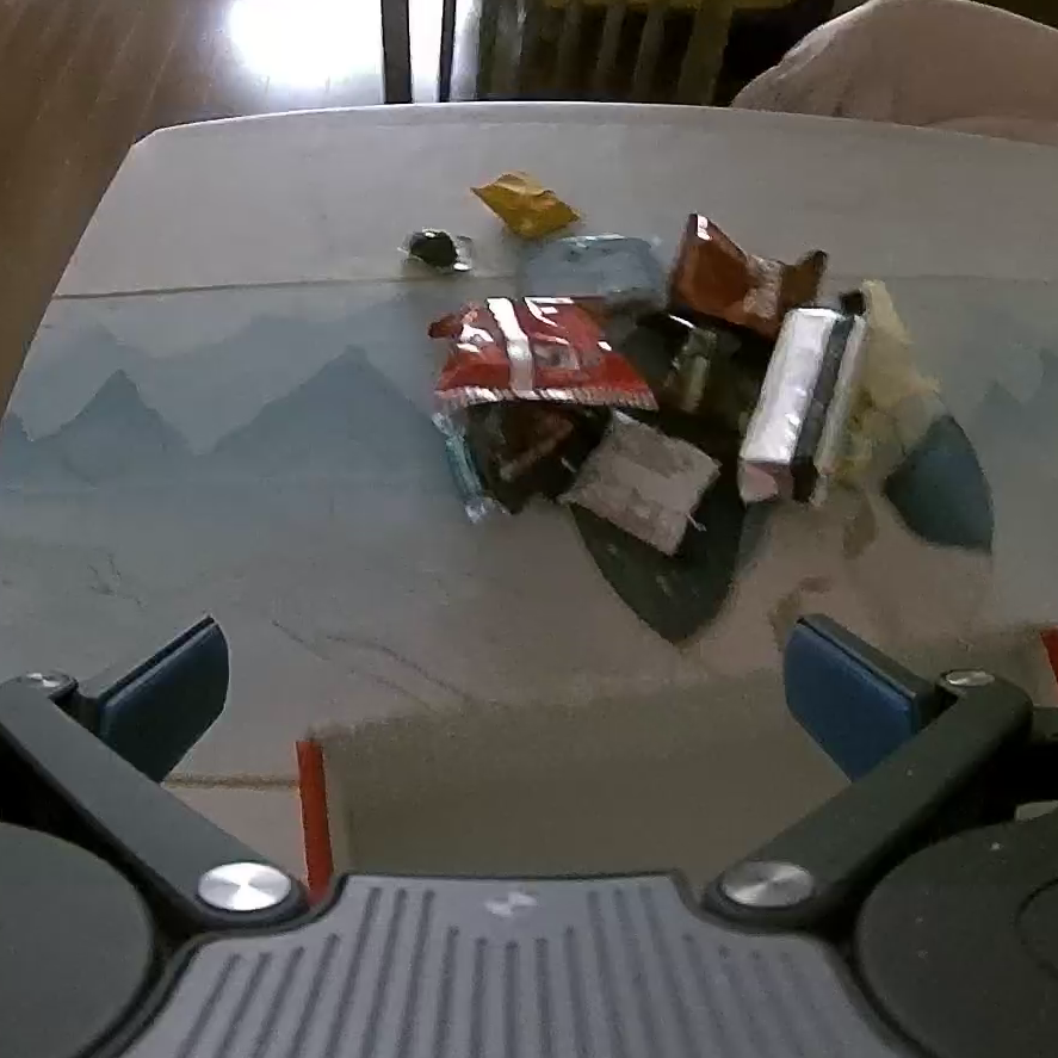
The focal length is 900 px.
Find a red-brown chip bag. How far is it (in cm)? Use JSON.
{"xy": [514, 351], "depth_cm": 42.7}
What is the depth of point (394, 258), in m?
0.536
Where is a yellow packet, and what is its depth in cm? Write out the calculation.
Pixel: (533, 210)
Endpoints: (496, 179), (555, 231)
Apparent size = sqrt((555 - 496)**2 + (231 - 179)**2) = 79 px
Real size ~ 5.0 cm
Distance = focal length * real size / apparent size = 900 * 5.0 / 79 = 57.0 cm
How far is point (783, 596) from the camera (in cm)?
41.3
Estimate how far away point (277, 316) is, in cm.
50.2
